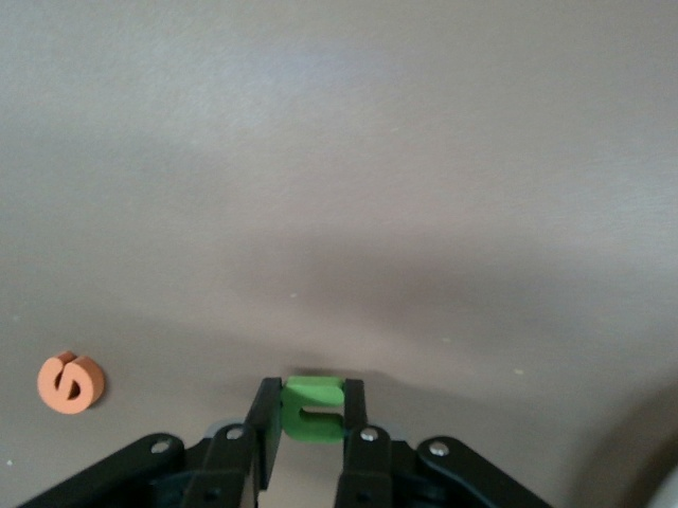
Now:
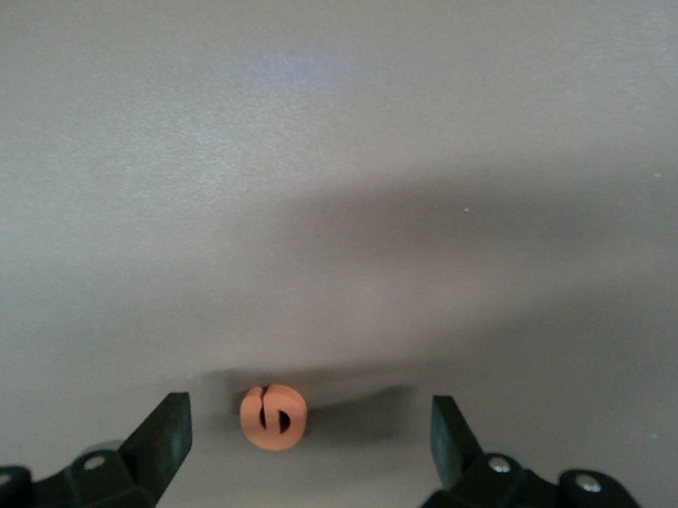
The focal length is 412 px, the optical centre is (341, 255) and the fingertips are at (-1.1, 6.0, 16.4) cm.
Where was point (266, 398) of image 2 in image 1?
[67, 366]
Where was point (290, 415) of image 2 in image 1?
[82, 385]
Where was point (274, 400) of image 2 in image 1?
[73, 371]
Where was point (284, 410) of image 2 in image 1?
[77, 381]
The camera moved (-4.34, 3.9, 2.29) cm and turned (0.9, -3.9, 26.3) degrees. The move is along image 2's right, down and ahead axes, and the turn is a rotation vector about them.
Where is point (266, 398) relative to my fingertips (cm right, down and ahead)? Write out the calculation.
In image 1: (67, 366)
Lens distortion: small
Corrected for the turn = (67, 366) rotated by (-0.9, 3.9, -26.3) degrees = (179, 469)
Shift in x = 179 − 266 = -87 px
Pixels from centre = 179 − 341 = -162 px
Depth = (focal length × move right − pixels from centre × move ahead) / shift = (412 × (-4.34) − (-162) × 2.29) / (-87) = (-1788.08 − (-370.98)) / (-87) = -1417.1 / (-87) = 16.3 cm
Right of the camera = (x − centre x) × depth / focal length = (266 − 341) × 16.3 / 412 = -3.0 cm
Down from the camera = (y − centre y) × depth / focal length = (398 − 255) × 16.3 / 412 = 5.7 cm
Offset = (right, down, depth) − fingertips = (-3.0, 5.7, 16.3) − (-1.1, 6.0, 16.4) = (-1.9, -0.3, -0.1) cm
Between the fingers? yes
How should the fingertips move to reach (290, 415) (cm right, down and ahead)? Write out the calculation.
In image 1: (82, 385)
Lens distortion: small
Corrected for the turn = (82, 385) rotated by (-0.9, 3.9, -26.3) degrees = (199, 480)
Shift in x = 199 − 290 = -91 px
Pixels from centre = 199 − 341 = -142 px
Depth = (focal length × move right − pixels from centre × move ahead) / shift = (412 × (-4.34) − (-142) × 2.29) / (-91) = (-1788.08 − (-325.18)) / (-91) = -1462.9 / (-91) = 16.1 cm
Right of the camera = (x − centre x) × depth / focal length = (290 − 341) × 16.1 / 412 = -2.0 cm
Down from the camera = (y − centre y) × depth / focal length = (415 − 255) × 16.1 / 412 = 6.3 cm
Offset = (right, down, depth) − fingertips = (-2.0, 6.3, 16.1) − (-1.1, 6.0, 16.4) = (-0.9, 0.3, -0.3) cm
Between the fingers? yes
